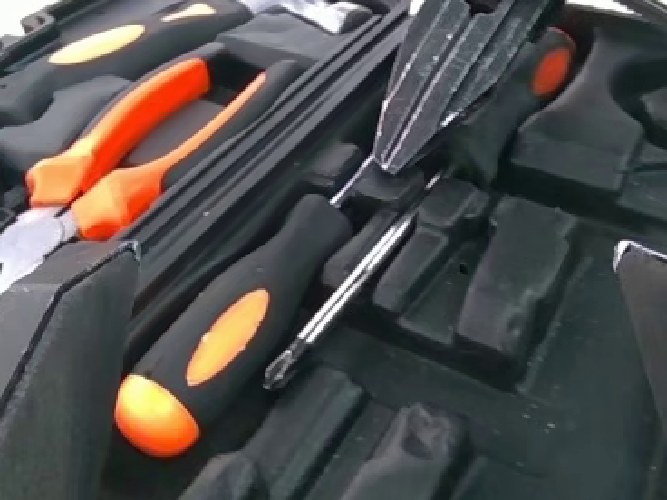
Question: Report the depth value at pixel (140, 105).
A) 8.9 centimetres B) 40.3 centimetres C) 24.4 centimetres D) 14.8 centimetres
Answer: C

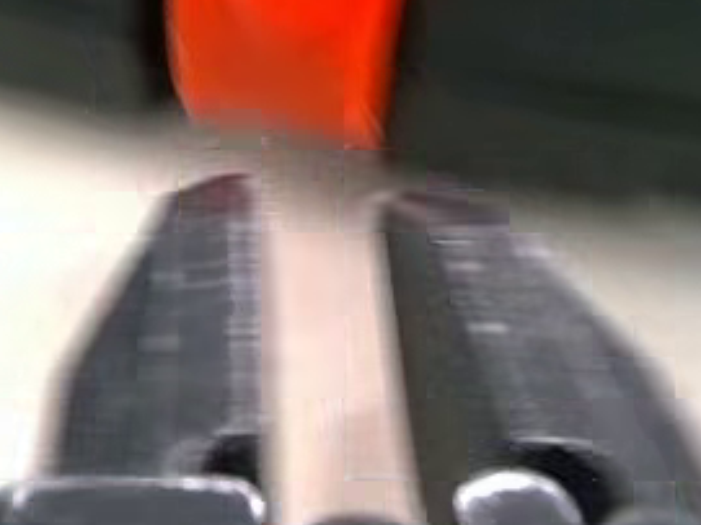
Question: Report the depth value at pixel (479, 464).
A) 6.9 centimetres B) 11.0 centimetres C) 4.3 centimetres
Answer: A

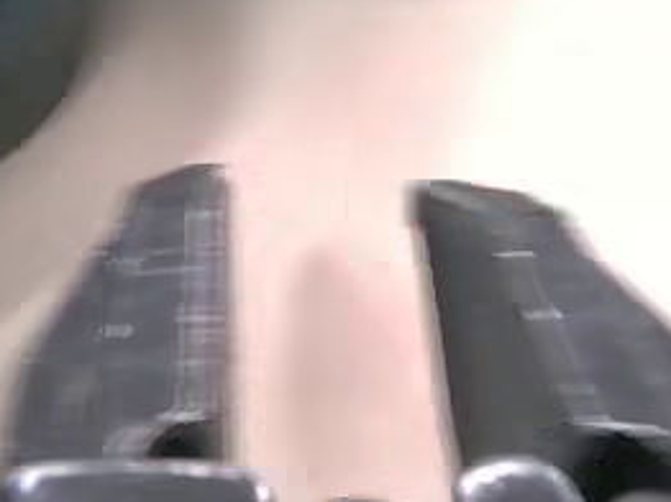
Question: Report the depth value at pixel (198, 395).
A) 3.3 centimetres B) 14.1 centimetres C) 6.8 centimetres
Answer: C

